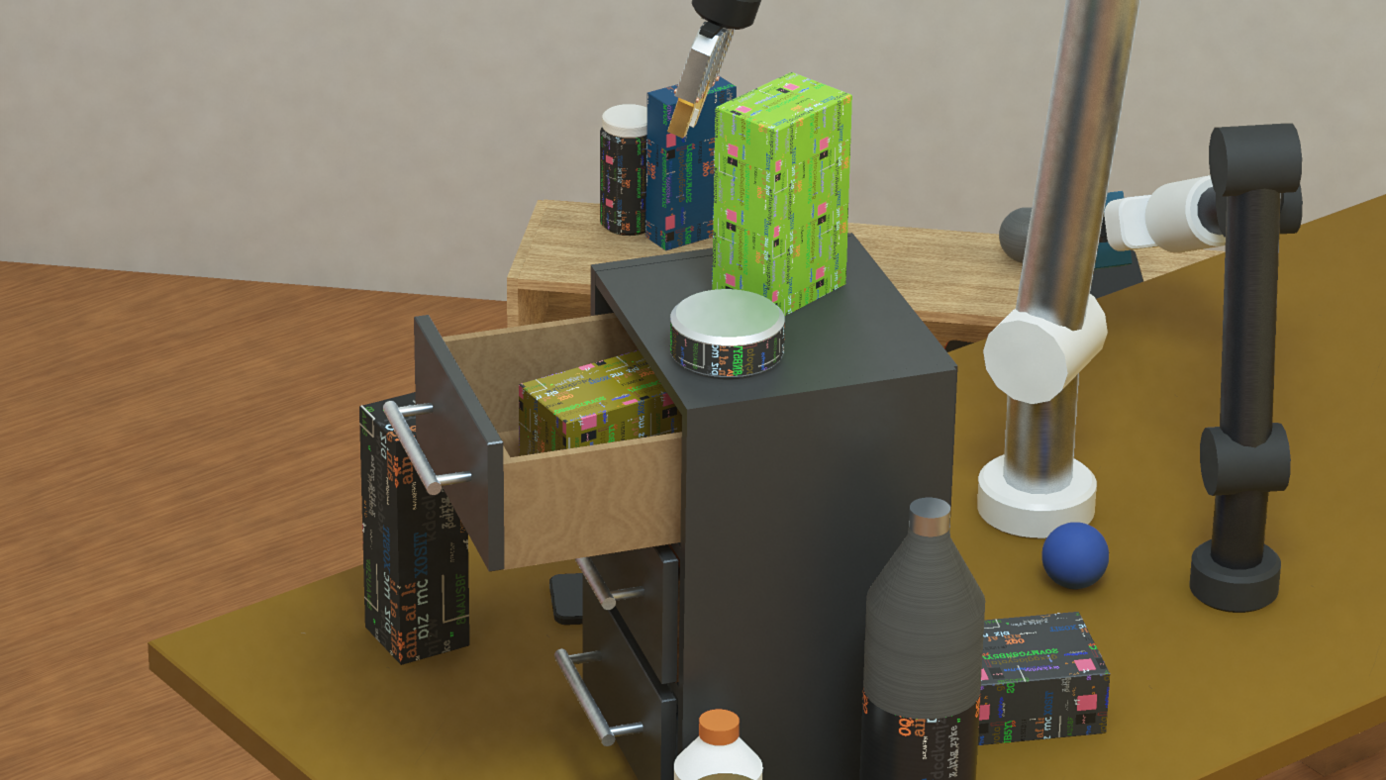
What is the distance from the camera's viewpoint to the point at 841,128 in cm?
329.7

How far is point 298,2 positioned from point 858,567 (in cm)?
280.0

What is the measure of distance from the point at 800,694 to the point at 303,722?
0.432 meters

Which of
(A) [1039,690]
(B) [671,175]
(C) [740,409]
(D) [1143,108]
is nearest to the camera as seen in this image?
(C) [740,409]

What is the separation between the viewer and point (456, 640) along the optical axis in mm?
3615

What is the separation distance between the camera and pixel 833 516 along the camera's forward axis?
328.1cm

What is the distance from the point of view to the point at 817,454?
325.0 cm

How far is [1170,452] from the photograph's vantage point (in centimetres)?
392.3

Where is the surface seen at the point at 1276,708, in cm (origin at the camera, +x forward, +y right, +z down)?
(355.8, 47.3, 25.8)

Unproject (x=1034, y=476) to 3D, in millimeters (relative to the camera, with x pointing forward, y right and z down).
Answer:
(3778, 294, 75)

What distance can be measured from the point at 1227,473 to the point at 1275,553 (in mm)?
117

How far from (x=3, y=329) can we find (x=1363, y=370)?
251.9cm

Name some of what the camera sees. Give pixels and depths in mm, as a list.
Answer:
- bottle (923, 657): 3228 mm

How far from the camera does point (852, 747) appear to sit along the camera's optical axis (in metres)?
3.389

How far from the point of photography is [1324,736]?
355.1 cm

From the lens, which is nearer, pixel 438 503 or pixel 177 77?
pixel 438 503

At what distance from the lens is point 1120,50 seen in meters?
3.574

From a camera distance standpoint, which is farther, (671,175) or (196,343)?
(196,343)
